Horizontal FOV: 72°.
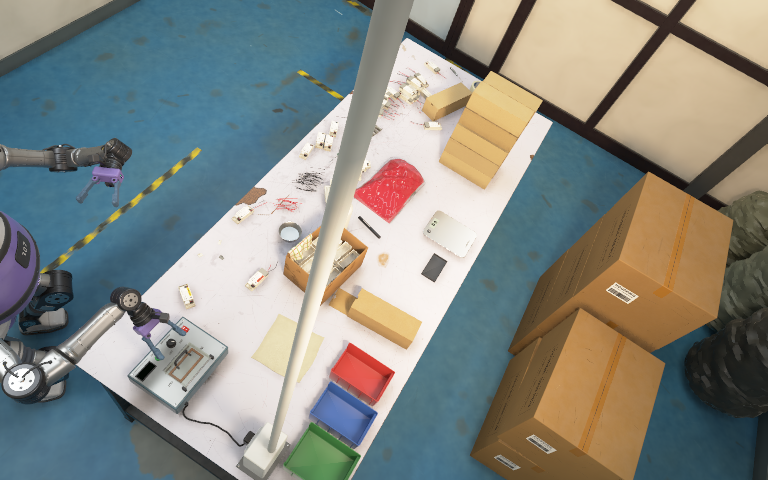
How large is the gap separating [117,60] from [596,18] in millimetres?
3230

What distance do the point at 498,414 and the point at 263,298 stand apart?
1.33 metres

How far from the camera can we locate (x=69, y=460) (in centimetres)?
224.2

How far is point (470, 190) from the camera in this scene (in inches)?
101.14

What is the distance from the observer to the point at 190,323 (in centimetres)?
183.4

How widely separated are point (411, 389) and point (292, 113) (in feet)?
6.60

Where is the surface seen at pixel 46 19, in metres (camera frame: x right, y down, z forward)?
(-2.105, -1.376, 3.268)

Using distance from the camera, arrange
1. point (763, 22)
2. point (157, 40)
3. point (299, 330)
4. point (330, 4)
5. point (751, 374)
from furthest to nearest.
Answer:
1. point (330, 4)
2. point (157, 40)
3. point (763, 22)
4. point (751, 374)
5. point (299, 330)

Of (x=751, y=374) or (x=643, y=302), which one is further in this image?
(x=751, y=374)

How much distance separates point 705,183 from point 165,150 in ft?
12.54

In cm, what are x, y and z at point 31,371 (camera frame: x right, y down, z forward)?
(-91.9, 34.3, 136.7)

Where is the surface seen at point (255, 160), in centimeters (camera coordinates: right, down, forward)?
(-81.3, -50.3, 331.4)

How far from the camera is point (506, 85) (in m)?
2.34

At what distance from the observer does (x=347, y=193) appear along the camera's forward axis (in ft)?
1.65

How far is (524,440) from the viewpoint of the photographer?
2239 mm

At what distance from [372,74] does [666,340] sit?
2360 mm

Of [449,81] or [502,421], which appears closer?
[502,421]

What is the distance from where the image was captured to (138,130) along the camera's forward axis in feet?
10.59

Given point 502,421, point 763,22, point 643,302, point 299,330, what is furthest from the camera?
point 763,22

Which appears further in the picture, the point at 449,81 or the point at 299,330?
the point at 449,81

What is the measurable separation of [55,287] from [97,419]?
62.3 centimetres

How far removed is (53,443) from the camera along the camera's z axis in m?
2.26

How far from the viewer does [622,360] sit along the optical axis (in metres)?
2.30
